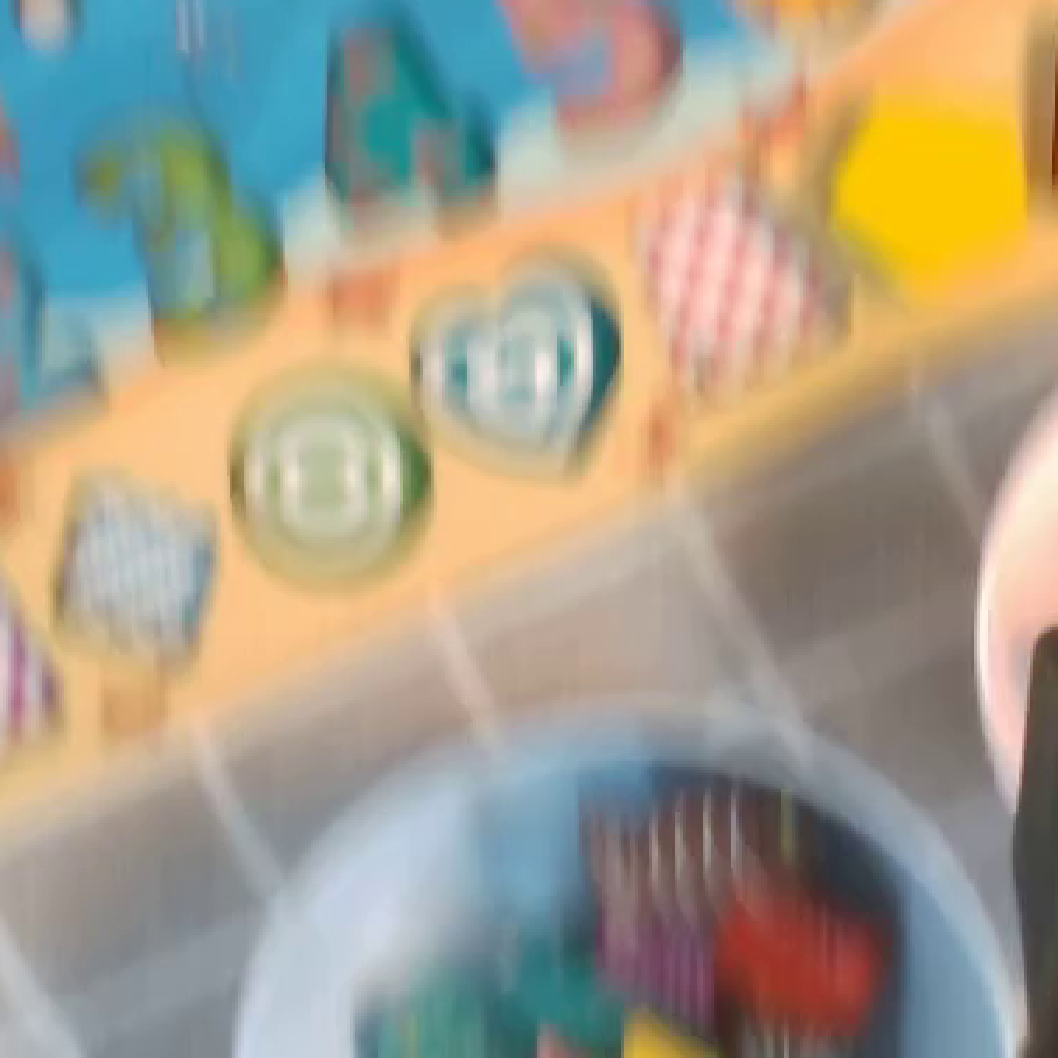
Tell me the width of the yellow pentagon block located at (927,177) in the real world. Tell me briefly.

About 3.3 cm, judging by the image.

